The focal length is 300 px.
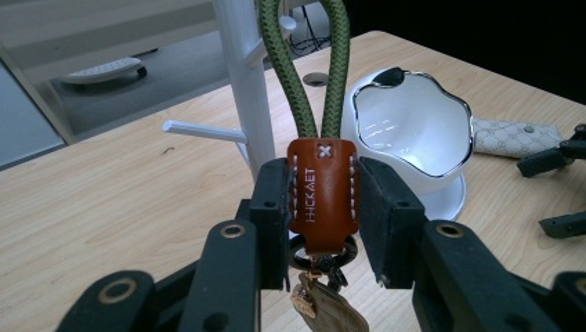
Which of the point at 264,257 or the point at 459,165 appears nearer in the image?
the point at 264,257

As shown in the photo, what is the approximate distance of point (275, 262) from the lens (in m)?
0.078

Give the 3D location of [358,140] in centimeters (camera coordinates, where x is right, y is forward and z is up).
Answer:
(5.9, 26.3, 2.2)

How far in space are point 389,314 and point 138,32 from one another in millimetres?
1262

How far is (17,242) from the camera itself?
0.302 metres

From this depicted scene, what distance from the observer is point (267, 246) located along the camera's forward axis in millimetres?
76

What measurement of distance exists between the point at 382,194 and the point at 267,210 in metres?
0.031

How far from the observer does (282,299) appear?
0.833 ft

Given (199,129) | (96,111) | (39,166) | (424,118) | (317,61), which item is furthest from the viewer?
(96,111)

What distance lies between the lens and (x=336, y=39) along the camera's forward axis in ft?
0.375

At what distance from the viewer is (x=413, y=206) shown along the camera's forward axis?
0.074m

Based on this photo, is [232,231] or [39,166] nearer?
[232,231]

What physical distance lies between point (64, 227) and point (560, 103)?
68.2cm

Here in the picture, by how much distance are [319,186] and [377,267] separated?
0.097 feet

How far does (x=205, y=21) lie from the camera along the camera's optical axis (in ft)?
3.990

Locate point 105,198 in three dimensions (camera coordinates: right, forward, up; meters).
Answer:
(-0.214, 0.341, -0.038)

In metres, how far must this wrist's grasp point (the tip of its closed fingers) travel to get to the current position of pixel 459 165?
0.205

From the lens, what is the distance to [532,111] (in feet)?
1.438

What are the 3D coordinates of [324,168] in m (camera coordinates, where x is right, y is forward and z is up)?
(0.011, 0.097, -0.001)

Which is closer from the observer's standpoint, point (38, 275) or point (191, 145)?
point (38, 275)

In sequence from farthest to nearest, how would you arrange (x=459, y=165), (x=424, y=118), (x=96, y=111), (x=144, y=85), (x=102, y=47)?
(x=144, y=85)
(x=96, y=111)
(x=102, y=47)
(x=424, y=118)
(x=459, y=165)

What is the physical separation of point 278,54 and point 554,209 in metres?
0.360

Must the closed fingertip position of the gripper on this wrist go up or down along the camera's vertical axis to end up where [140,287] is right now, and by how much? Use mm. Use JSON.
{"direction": "down", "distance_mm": 17}

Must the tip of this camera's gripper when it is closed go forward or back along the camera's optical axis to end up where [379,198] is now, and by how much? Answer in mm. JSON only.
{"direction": "back", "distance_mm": 30}

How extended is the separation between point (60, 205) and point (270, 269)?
364 mm

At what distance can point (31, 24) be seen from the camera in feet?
3.148

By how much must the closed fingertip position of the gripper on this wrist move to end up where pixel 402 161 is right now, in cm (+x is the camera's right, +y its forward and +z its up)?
(8.2, 13.6, 1.0)
